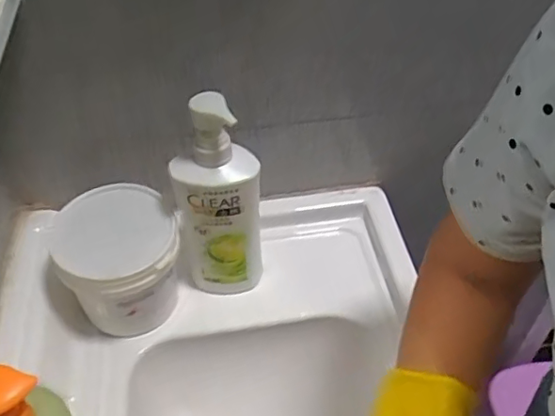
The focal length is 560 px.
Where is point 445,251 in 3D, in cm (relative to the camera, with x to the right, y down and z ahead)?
(13.2, 3.4, 44.1)

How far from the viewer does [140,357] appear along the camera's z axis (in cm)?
61.1

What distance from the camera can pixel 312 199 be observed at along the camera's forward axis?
2.384ft

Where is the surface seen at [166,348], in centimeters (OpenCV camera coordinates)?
(-12.3, 15.5, 62.1)

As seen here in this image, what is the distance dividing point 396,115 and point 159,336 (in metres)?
0.38

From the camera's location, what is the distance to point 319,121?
2.156 ft

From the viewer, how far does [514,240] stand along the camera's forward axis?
0.37m

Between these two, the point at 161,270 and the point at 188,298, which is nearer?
the point at 161,270

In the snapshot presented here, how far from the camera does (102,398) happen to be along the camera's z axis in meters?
0.59

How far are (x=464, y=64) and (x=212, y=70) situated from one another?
0.946 feet

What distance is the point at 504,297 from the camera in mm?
433

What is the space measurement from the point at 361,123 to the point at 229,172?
0.694 ft

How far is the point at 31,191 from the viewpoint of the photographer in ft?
2.17

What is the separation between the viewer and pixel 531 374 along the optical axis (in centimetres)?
66.5

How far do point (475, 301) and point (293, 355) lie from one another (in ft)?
0.91

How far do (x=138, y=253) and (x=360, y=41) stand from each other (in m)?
0.32

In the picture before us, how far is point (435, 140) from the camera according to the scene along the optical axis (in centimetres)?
69.7

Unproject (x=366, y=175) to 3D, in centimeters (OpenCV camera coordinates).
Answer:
(11.5, -4.2, 72.6)

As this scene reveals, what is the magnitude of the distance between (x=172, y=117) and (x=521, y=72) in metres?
0.45

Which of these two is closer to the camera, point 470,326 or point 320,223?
point 470,326

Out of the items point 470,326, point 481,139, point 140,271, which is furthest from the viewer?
point 140,271

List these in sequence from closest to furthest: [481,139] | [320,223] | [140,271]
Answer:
[481,139] → [140,271] → [320,223]

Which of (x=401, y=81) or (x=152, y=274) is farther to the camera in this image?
(x=401, y=81)
